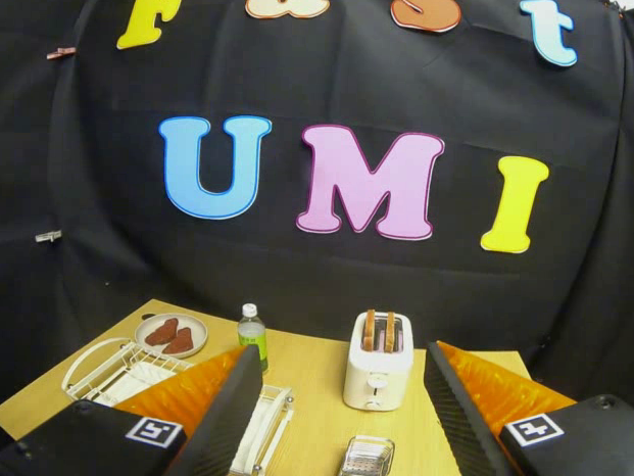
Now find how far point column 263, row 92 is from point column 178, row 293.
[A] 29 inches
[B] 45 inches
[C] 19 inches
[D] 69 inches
A

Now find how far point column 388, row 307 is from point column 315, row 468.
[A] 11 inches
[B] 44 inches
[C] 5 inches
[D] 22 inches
D

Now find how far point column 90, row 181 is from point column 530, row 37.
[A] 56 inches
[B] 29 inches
A

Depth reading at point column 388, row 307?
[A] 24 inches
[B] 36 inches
B

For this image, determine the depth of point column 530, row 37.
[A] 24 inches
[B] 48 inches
A

